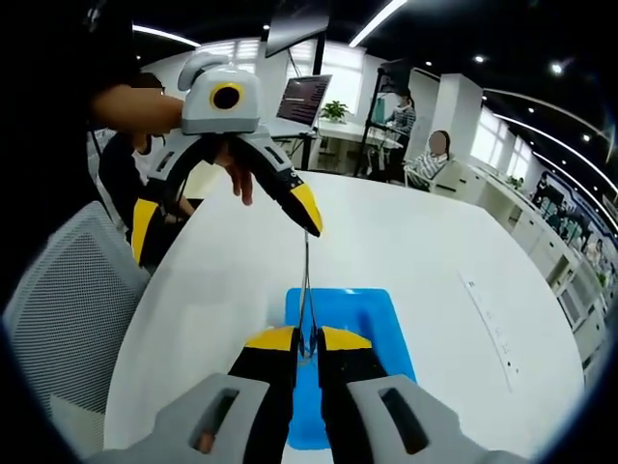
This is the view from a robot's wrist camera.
The real-world distance between pixel column 195, row 248 and pixel column 354, row 371 is approximately 13.0 in.
Measured in 3D, the distance from pixel column 154, row 321 to pixel column 392, row 169 is 90.4 in.
A straight line from pixel column 268, row 206 to pixel column 210, row 108 would be 12.7 in long.
Pixel column 210, row 108 appears at a camera distance of 5.4 in.
Of pixel column 249, row 235 and pixel column 268, row 206, the more remote from the camera is pixel column 268, row 206.
In this photo, of pixel column 392, row 169 and pixel column 354, row 371, the more distant one is pixel column 392, row 169.
Measured from the camera, pixel column 195, row 248 is 12.3 in away.
